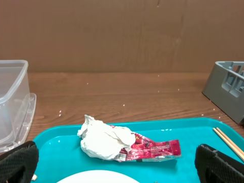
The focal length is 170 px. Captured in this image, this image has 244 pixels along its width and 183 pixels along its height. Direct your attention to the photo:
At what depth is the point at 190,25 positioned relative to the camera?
59.3 centimetres

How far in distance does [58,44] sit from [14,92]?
0.32 meters

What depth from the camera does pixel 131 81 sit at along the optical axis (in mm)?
566

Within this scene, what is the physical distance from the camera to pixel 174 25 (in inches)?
22.85

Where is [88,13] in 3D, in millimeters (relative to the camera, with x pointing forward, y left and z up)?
(513, 105, 244)

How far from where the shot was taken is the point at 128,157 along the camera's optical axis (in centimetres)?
27.2

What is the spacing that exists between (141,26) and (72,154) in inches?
17.98

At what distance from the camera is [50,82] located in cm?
51.9

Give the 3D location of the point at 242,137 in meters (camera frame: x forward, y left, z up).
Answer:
(0.339, -0.244, -0.095)

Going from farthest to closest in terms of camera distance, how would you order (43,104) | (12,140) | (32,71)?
(32,71), (43,104), (12,140)

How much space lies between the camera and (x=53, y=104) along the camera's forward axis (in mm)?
419

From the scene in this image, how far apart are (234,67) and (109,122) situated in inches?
18.03

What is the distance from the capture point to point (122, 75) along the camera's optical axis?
602 mm

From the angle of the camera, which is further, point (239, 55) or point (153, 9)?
point (239, 55)

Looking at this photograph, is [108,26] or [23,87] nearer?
[23,87]

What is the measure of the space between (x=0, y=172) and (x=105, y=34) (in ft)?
1.77

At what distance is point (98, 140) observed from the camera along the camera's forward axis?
0.27m

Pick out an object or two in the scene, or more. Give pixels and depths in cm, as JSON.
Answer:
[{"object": "crumpled tissue", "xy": [104, 142], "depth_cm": 26.9}, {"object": "red-and-white wrapper", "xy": [152, 149], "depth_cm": 28.1}]
